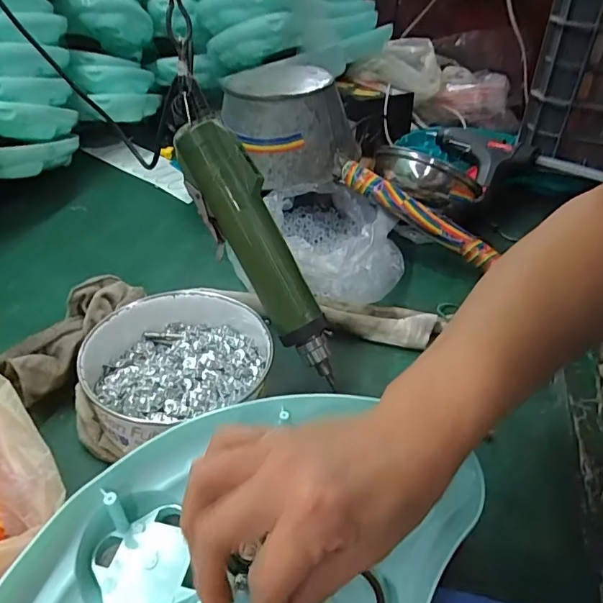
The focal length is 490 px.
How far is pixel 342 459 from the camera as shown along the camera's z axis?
0.222 meters

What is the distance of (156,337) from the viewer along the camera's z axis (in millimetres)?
426

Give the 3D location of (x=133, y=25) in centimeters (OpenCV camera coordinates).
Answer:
(-21.4, -35.2, 63.1)

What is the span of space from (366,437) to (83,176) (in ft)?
1.924

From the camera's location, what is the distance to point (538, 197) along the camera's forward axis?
645 millimetres

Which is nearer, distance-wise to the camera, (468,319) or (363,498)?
(363,498)

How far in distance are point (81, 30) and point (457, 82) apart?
0.543 m

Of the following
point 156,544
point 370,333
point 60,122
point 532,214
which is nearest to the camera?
point 156,544

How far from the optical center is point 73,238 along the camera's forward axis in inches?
22.30

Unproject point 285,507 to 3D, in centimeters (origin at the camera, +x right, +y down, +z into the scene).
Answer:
(-0.7, 9.1, 21.7)

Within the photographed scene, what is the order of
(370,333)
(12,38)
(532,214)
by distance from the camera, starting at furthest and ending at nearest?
1. (532,214)
2. (12,38)
3. (370,333)

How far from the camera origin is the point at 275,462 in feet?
0.746

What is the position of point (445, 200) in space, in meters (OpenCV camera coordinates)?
(0.158, -0.112, 0.545)

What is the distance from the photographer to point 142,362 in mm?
398

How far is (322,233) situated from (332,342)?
6.68 inches

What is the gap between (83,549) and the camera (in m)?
0.268

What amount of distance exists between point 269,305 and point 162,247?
229 mm

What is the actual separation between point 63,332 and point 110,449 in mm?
105

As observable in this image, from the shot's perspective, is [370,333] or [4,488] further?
[370,333]

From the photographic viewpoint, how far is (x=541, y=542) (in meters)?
0.323

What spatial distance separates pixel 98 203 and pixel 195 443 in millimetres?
419

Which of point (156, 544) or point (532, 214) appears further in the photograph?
point (532, 214)

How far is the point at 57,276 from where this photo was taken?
0.521 m
